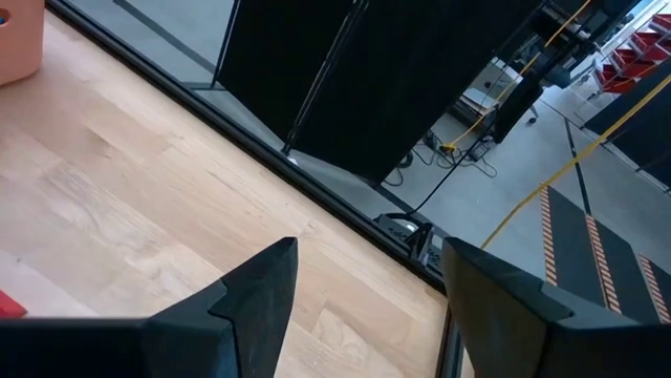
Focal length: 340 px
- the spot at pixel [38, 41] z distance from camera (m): 0.364
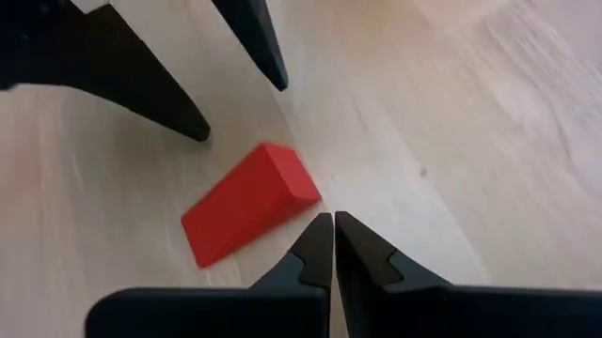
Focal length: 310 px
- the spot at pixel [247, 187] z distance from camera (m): 0.131
